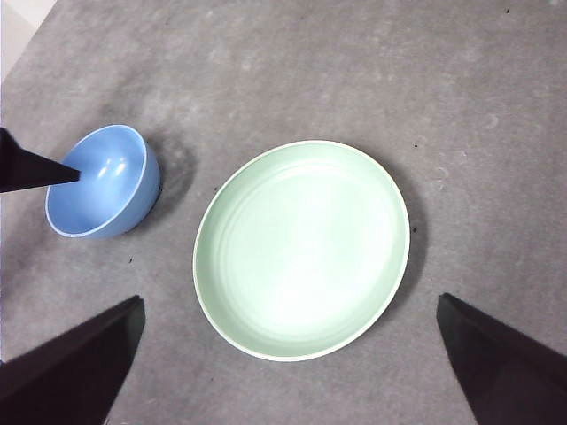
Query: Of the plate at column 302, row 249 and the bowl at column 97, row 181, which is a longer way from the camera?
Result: the bowl
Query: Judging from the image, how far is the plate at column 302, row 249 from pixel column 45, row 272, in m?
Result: 0.331 m
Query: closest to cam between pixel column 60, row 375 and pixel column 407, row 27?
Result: pixel column 60, row 375
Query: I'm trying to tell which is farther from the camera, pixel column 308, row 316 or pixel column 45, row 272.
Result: pixel column 45, row 272
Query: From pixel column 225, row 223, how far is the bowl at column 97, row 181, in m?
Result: 0.203 m
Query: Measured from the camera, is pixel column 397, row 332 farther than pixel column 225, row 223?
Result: no
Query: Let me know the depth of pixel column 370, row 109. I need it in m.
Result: 0.399 m
